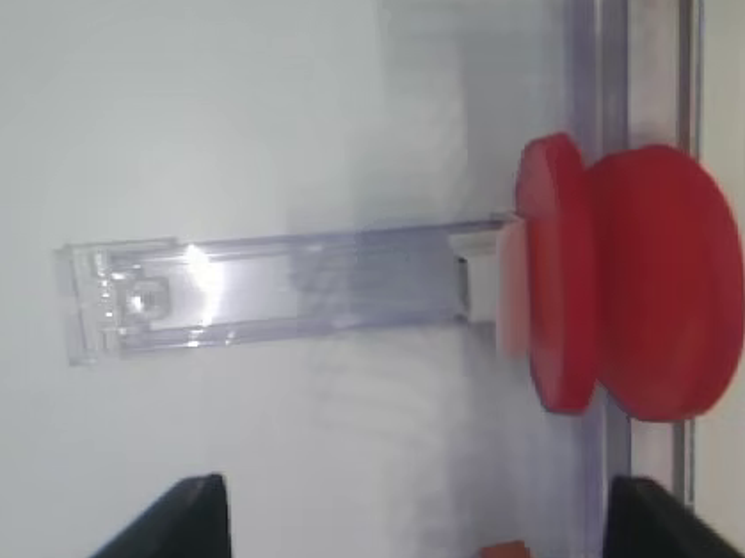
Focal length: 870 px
1. What's the lateral misalignment of the tomato slices at (x=633, y=297) relative to the jaws?
59 mm to the right
2. After a 200 mm push forward along its pointing axis, is the end effector still shy of the tomato slices at (x=633, y=297)? True or false?
false
